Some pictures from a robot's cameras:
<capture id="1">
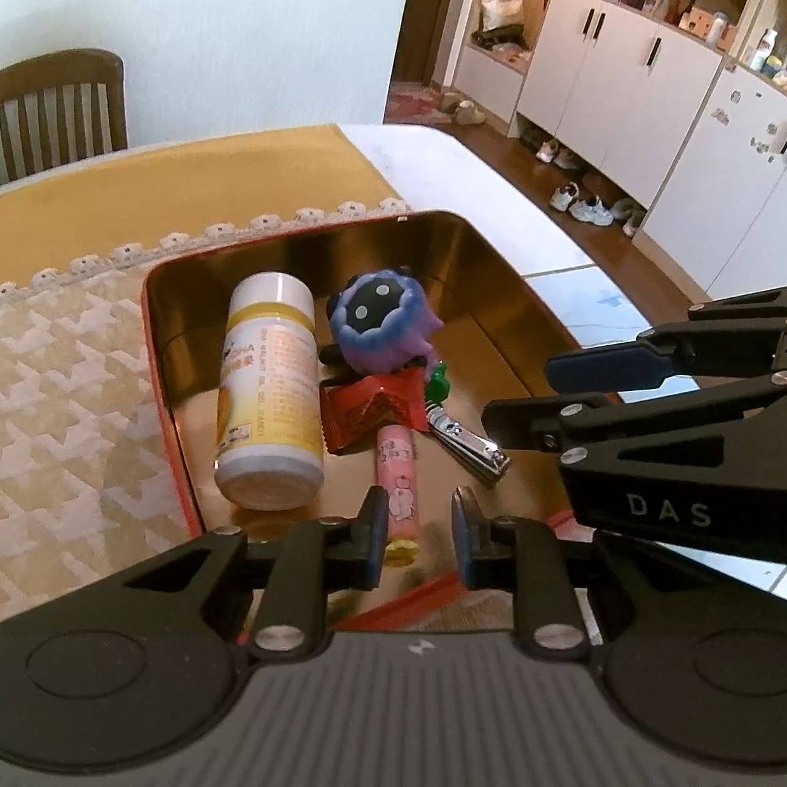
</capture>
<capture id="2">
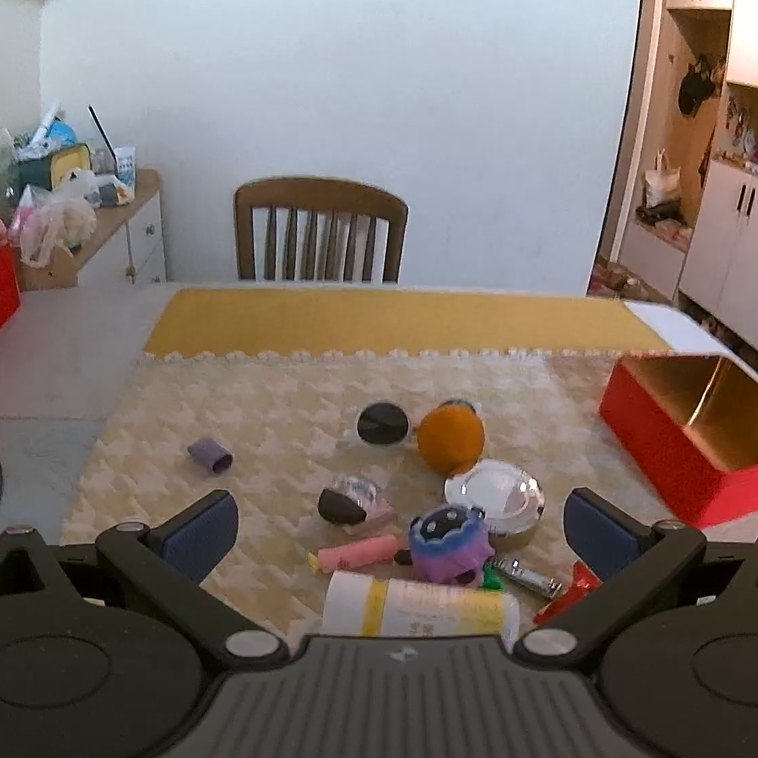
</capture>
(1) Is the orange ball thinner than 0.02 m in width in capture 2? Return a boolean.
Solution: False
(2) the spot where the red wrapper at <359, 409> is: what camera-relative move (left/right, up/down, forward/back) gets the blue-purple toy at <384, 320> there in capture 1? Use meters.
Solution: Left 0.01 m, down 0.04 m, back 0.00 m.
